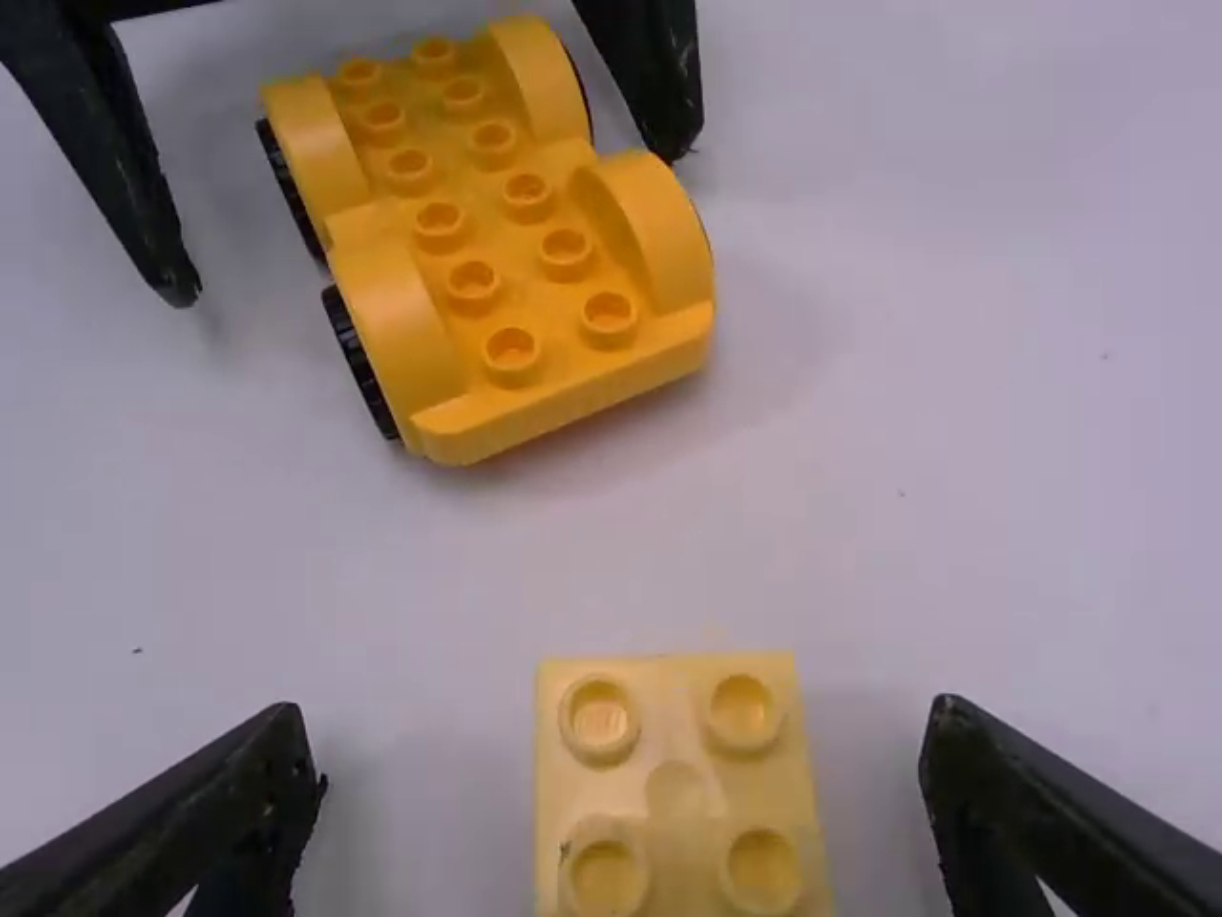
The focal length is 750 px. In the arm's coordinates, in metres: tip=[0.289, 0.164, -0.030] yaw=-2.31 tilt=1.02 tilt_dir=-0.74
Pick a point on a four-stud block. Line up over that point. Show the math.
Four-stud block: pixel (684, 805)
Going straight down, the gripper lands at: (618, 741)
Gap right in the image ≈ 0.007 m
Gap up in the image ≈ -0.008 m
Image right, in the arm's axes = (cos(yaw), sin(yaw)) = (cos(-2.31), sin(-2.31)) = (-0.674, -0.739)
Image up, in the arm's axes = (-sin(yaw), cos(yaw)) = (0.739, -0.674)
Move = gap right × image right + gap up × image up = 0.007 × (-0.674, -0.739) + (-0.008) × (0.739, -0.674) = (-0.011, 0.000) m
Goal = tip + move = (0.289, 0.164) + (-0.011, 0.000) = (0.278, 0.164) m
Length of the move = √((-0.011)² + 0.000²) = 0.011 m
Lined up before moving (within 0.02 m)? 0.011 < 0.02, so yes
